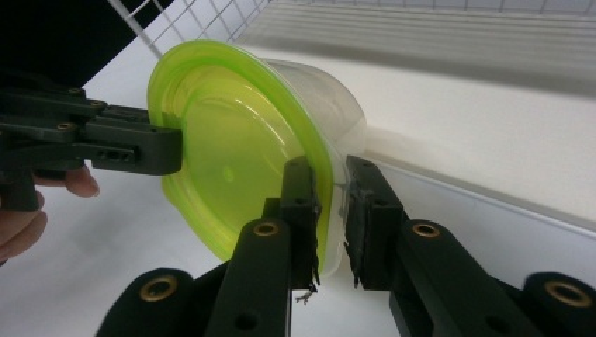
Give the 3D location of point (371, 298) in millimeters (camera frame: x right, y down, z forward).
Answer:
(42, 73, 171)

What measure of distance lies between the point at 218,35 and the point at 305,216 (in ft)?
1.197

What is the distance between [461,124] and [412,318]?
0.165m

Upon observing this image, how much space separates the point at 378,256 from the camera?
78 mm

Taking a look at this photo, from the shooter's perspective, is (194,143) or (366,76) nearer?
(194,143)

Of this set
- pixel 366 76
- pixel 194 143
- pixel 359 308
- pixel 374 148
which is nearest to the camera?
pixel 194 143

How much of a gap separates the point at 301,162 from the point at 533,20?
9.34 inches

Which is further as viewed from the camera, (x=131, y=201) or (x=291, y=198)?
(x=131, y=201)

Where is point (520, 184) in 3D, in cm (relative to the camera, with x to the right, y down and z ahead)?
(12.2, 0.9, 16.6)

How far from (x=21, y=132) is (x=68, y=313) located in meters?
0.167

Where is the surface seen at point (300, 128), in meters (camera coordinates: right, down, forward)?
(0.001, -0.013, 0.097)

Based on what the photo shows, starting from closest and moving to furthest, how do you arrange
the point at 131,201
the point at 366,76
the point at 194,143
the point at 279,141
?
the point at 279,141 < the point at 194,143 < the point at 366,76 < the point at 131,201

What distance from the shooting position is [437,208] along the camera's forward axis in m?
0.187

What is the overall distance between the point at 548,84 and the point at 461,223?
0.107 m

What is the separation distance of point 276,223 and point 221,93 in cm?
6.9

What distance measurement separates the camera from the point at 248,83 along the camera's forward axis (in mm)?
108

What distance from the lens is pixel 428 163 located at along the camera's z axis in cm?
19.0

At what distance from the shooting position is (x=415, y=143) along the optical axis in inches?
7.84

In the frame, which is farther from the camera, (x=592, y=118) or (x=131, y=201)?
(x=131, y=201)

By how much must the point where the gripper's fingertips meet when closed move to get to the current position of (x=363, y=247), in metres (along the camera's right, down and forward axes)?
(0.008, 0.014, -0.033)

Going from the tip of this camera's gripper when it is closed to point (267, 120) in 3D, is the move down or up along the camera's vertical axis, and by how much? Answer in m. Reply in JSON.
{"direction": "up", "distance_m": 0.024}

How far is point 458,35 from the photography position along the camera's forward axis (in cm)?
23.6

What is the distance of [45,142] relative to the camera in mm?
129

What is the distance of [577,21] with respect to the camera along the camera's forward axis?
0.210 m

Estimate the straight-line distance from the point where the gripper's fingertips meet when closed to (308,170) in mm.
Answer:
21

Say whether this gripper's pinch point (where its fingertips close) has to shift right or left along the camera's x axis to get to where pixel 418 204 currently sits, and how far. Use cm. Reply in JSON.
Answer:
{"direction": "right", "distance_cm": 6.7}

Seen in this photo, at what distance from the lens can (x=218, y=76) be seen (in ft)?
0.391
